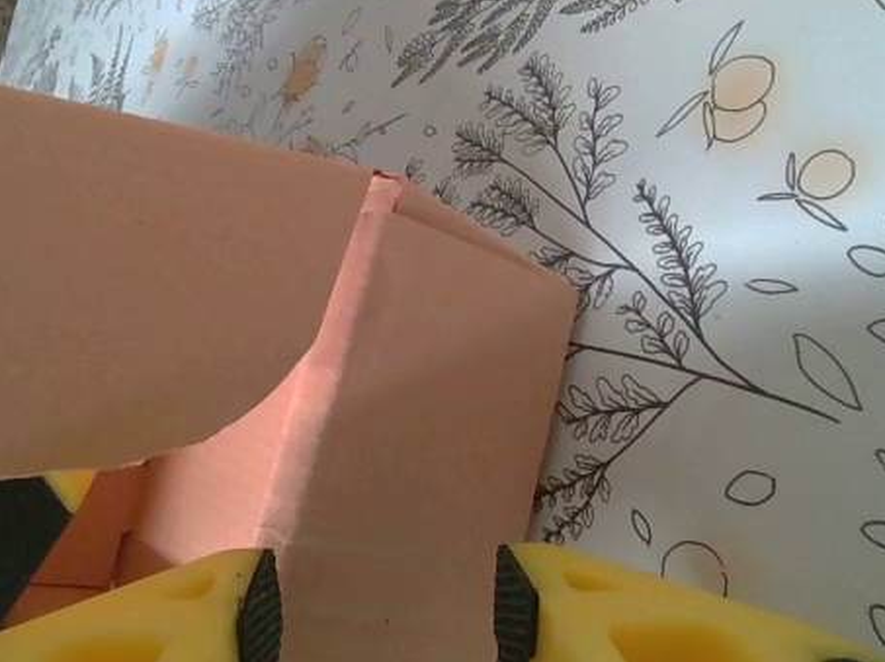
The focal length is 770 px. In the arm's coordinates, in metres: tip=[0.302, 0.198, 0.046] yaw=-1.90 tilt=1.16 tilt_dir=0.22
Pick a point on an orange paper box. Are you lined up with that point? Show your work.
Orange paper box: pixel (6, 282)
Going straight down, the gripper lands at: (561, 593)
Offset right in the picture ~ -0.001 m
Offset up in the picture ~ 0.026 m
Picture right, in the arm's axes = (cos(yaw), sin(yaw)) = (cos(-1.90), sin(-1.90)) = (-0.323, -0.946)
Picture up, in the arm's axes = (-sin(yaw), cos(yaw)) = (0.946, -0.323)
Move = offset right * picture right + offset up * picture up = -0.001 * (-0.323, -0.946) + 0.026 * (0.946, -0.323) = (0.025, -0.007) m
Goal = tip + move = (0.302, 0.198) + (0.025, -0.007) = (0.327, 0.191) m
Distance to move = sqrt(0.025**2 + (-0.007)**2) = 0.026 m
Lined up (within 0.02 m)? 0.026 >= 0.02, so no
